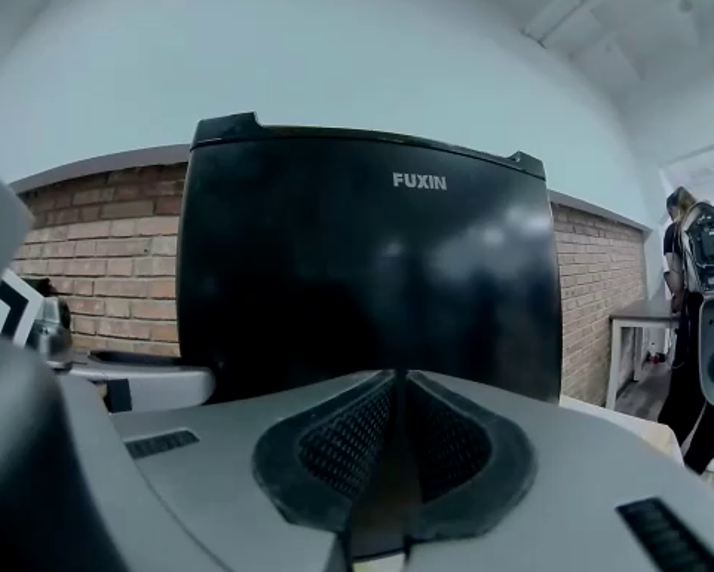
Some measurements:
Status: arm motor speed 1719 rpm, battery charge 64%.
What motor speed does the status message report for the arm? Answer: 1719 rpm
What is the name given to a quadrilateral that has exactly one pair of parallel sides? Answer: Such a quadrilateral is called a trapezoid, or a trapezium in British usage.
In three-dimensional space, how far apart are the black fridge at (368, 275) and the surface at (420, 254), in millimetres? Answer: 49
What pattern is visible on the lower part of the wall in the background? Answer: The lower part of the wall shows a pattern of rectangular bricks laid in rows.
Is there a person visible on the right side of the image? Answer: Yes, there is.
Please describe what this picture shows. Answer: The picture shows a grey gripper with dark textured pads in front of a black appliance labelled FUXIN, with a partly brick wall behind it and a person standing at the right.
